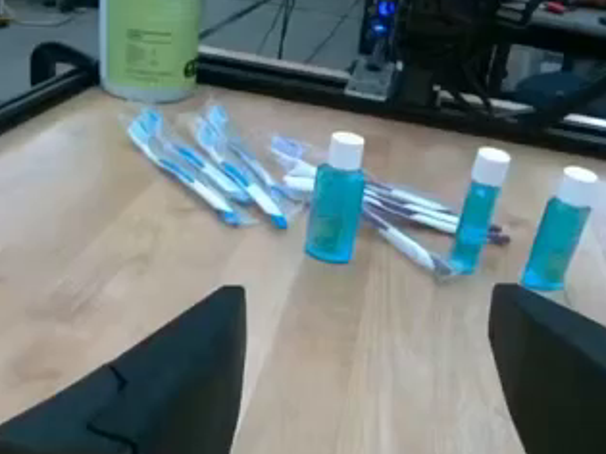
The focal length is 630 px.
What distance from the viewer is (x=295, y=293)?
1.318ft

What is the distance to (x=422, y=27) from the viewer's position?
2.280 ft

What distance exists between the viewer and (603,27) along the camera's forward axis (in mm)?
1168

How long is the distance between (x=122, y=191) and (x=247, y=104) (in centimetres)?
25.5

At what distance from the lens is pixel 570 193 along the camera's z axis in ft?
1.32

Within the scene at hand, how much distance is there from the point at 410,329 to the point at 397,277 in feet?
0.18

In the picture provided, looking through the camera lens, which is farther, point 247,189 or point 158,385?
point 247,189

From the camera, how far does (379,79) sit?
2.590 feet

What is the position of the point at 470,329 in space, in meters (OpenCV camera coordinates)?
(0.105, 0.064, 0.393)

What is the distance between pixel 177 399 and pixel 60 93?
0.64 meters

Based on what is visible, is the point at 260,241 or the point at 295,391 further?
the point at 260,241

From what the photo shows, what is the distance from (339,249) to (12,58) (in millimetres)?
3417

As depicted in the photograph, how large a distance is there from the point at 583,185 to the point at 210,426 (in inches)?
14.65

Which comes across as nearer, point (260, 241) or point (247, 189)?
point (260, 241)

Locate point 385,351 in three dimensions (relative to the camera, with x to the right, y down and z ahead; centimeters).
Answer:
(4.8, 7.1, 36.3)

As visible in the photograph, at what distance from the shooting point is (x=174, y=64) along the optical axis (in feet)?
2.18

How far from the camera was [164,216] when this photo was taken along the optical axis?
1.534ft

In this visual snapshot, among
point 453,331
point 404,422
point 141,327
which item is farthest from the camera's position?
point 453,331

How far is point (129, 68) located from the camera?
0.65 metres

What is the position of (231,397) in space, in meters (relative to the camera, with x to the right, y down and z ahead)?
(-0.011, 0.025, 0.094)

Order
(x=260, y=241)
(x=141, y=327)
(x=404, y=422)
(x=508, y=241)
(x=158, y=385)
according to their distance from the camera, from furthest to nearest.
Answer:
(x=508, y=241) > (x=260, y=241) > (x=141, y=327) > (x=404, y=422) > (x=158, y=385)

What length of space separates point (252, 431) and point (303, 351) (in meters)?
0.07

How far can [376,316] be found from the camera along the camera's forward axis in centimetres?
39.2
